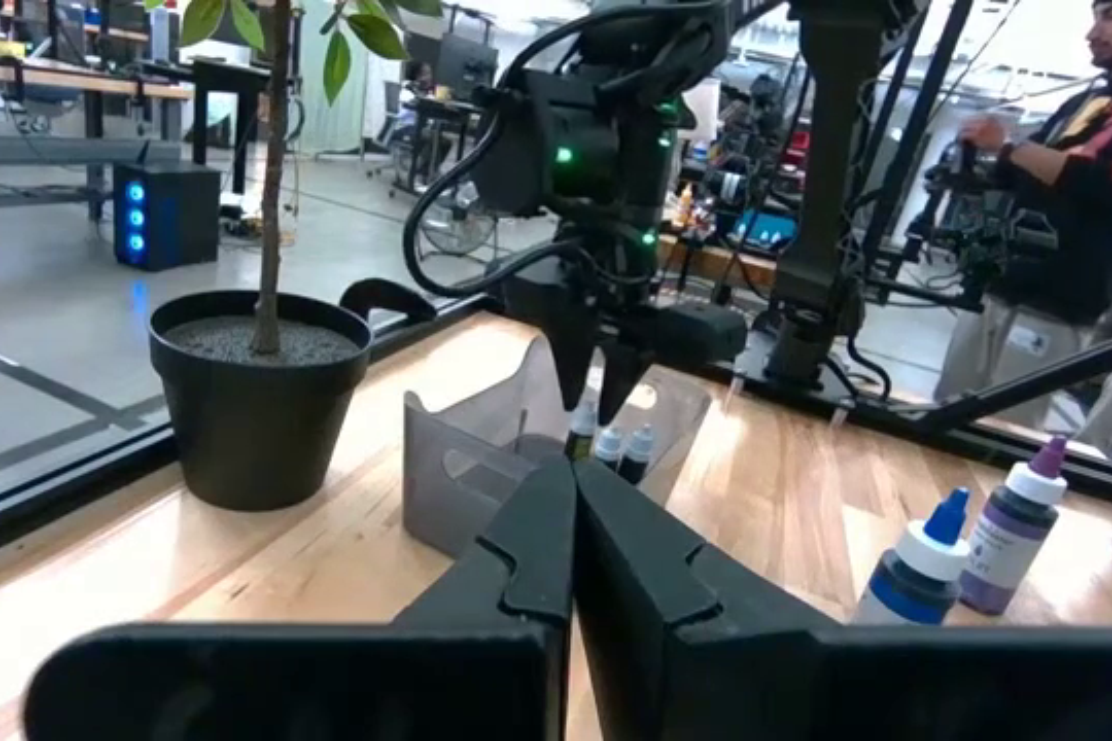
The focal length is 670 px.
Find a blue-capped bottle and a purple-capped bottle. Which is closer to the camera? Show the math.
Blue-capped bottle: pixel (913, 589), depth ≈ 30.5 cm
Purple-capped bottle: pixel (1018, 517), depth ≈ 40.6 cm
Comparison: 30.5 < 40.6
Answer: blue-capped bottle
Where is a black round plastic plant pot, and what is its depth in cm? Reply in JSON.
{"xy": [254, 412], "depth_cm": 34.2}
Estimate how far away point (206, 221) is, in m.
3.086
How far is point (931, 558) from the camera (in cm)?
30.0
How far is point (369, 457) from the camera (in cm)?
45.5
